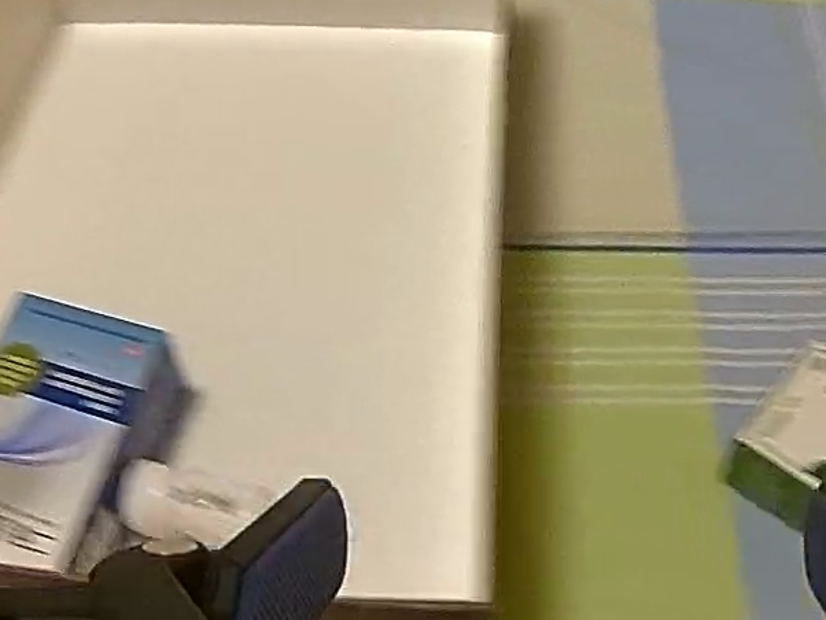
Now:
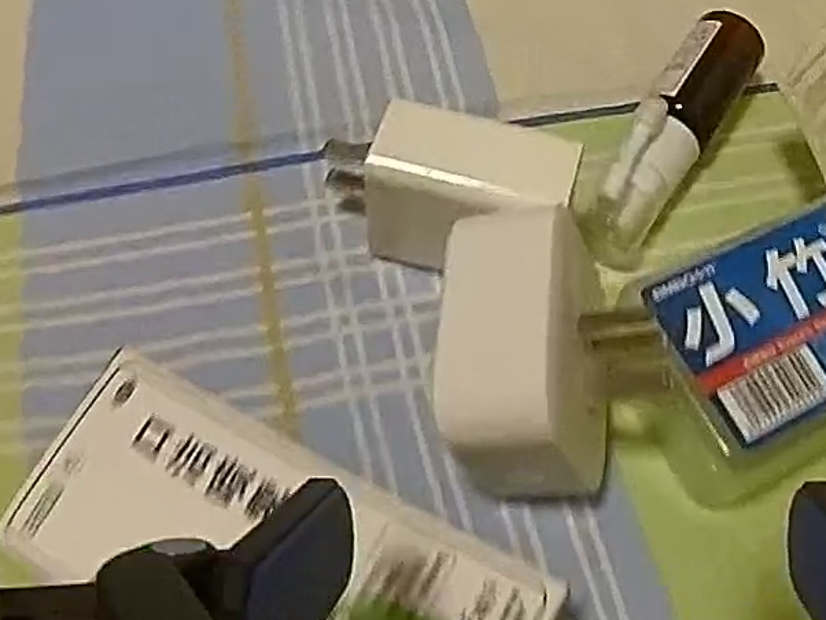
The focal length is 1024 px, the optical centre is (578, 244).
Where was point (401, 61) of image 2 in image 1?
out of view
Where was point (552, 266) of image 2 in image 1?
out of view
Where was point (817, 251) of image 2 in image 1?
out of view
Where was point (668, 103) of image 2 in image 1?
out of view
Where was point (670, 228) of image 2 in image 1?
out of view
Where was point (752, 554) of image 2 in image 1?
out of view
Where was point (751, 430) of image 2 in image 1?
out of view
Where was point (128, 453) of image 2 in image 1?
out of view
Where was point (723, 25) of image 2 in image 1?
out of view
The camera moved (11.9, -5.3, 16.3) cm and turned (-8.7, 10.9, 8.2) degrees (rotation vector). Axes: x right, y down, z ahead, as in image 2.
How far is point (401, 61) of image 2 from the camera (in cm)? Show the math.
Same point in image 1: out of view, so can't triangulate
Depth by eye ≈ 30.9 cm
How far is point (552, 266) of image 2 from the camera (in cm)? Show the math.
Same point in image 1: out of view, so can't triangulate
Depth by eye ≈ 21.9 cm
